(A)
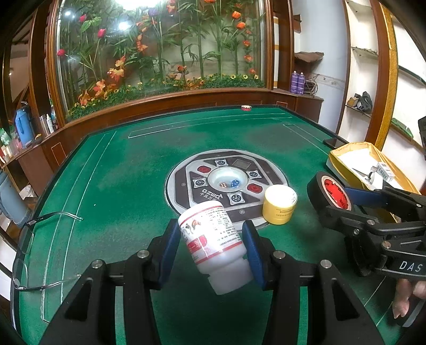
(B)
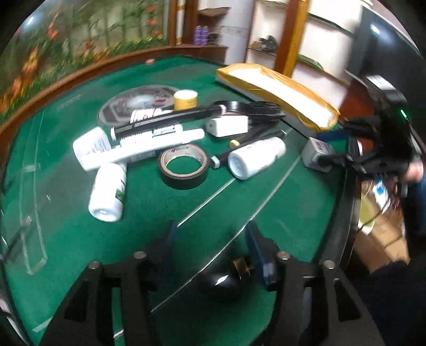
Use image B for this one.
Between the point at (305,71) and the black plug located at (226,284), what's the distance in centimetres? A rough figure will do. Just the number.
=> 143
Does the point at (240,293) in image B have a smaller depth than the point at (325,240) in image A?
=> yes
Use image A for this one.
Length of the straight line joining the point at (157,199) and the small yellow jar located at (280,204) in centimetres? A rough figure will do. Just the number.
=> 15
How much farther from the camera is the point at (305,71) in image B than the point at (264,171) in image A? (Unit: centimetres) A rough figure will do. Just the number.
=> 68
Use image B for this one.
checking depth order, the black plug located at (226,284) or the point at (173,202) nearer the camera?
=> black plug located at (226,284)
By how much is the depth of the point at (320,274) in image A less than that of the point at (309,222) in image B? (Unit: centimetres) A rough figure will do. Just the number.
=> 10
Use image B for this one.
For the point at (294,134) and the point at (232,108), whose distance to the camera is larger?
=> point at (294,134)
